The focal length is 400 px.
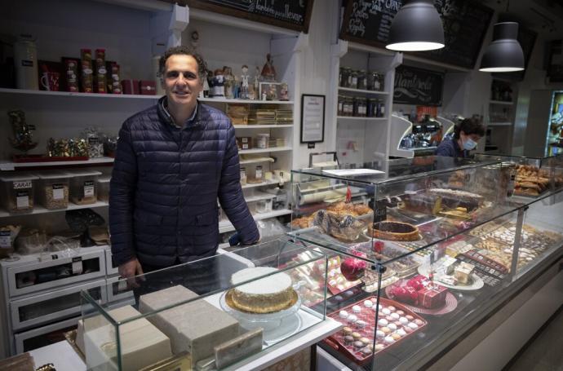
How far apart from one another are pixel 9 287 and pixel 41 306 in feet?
0.90

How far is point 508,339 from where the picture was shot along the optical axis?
2.54 m

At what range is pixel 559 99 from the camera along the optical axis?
8773 mm

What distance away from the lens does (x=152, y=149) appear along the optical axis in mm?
1901

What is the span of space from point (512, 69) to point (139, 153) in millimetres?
4282

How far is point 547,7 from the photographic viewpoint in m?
6.84

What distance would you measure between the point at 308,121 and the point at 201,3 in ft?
5.66

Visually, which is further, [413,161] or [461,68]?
[461,68]

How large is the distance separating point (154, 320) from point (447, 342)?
1405 millimetres

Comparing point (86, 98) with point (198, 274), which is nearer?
point (198, 274)

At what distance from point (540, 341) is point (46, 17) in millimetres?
4378

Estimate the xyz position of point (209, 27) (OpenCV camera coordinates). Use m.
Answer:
(-0.66, -1.45, 3.68)

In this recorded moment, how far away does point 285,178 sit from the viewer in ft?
13.7

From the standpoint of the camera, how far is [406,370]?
5.27 feet

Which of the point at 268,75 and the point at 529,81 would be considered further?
the point at 529,81

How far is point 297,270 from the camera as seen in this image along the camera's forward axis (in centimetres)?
134

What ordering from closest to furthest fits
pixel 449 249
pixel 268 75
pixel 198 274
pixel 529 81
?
pixel 198 274 < pixel 449 249 < pixel 268 75 < pixel 529 81

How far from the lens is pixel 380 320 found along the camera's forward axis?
177 cm

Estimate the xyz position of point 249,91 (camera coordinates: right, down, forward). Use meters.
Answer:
(-0.30, -0.88, 3.77)

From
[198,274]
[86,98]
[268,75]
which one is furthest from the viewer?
[268,75]

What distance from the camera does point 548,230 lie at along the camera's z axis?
3.23m

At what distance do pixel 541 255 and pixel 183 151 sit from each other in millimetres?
2658

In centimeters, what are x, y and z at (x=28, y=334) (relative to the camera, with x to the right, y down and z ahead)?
(-163, 96, 258)
